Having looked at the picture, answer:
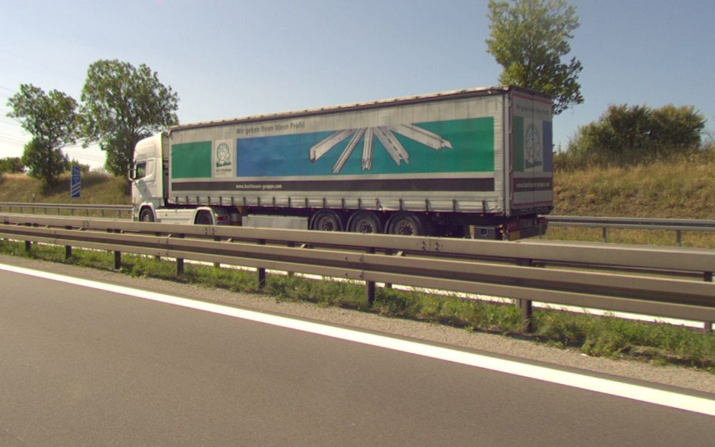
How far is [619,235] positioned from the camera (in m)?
14.1

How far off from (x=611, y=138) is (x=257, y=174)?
10.4 meters

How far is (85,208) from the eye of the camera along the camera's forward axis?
37.7 meters

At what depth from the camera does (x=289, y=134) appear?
58.7ft

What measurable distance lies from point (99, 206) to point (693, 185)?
36.8m

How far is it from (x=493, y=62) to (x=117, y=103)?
89.5 feet

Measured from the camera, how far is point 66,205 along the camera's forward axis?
148ft

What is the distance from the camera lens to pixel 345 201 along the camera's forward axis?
1662 centimetres

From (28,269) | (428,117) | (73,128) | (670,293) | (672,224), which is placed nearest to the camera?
(670,293)

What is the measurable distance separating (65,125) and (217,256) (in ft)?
160

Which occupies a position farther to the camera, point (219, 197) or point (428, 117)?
point (219, 197)

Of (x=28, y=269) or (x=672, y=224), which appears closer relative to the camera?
(x=28, y=269)

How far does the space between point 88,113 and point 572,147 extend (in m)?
39.1

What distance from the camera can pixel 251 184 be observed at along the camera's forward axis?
19.0 meters

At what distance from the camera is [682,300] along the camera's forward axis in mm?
5083

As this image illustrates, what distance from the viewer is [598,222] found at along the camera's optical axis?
1288 cm

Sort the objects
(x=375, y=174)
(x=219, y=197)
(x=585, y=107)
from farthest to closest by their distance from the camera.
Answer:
1. (x=219, y=197)
2. (x=375, y=174)
3. (x=585, y=107)

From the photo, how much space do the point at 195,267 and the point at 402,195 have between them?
20.4 feet

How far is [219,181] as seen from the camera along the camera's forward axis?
1997cm

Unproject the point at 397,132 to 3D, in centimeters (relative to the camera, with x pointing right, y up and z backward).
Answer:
(101, 230, -1543)

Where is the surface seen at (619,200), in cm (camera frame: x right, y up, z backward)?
(585, 54, -1367)

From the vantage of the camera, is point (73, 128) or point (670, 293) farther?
point (73, 128)

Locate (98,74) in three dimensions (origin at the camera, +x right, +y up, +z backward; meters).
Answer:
(-18.71, 10.42, -41.28)
